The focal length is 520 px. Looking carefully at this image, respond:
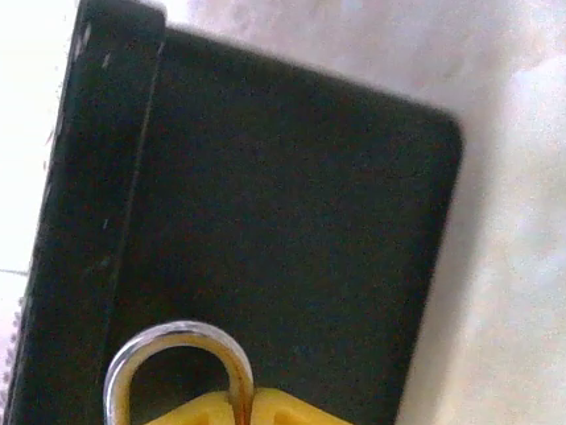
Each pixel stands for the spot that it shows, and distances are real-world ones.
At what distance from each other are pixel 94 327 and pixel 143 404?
0.017 m

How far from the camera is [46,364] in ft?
0.291

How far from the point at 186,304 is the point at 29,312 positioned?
0.094ft

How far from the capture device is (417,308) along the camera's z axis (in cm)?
12.2

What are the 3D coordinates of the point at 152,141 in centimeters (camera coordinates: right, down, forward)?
(-2.4, -1.3, 9.4)

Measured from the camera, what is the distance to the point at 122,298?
9.4 centimetres

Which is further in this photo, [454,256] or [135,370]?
[454,256]

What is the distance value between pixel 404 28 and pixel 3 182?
600mm

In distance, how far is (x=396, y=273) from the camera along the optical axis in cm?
11.8

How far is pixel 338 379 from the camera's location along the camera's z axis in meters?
0.115

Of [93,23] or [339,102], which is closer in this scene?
[93,23]

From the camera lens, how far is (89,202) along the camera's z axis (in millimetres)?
89

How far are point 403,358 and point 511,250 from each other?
35mm

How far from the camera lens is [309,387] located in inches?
4.41

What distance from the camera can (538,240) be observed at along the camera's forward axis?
0.100 m

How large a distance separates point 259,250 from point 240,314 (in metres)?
0.014

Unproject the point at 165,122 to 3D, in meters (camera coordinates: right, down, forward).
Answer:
(-0.022, -0.017, 0.095)

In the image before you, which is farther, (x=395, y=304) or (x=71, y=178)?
(x=395, y=304)

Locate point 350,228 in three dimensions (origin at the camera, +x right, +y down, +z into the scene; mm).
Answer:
(14, 4, 112)

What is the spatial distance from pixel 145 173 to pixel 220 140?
1.6cm

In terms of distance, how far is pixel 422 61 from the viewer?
0.142 meters
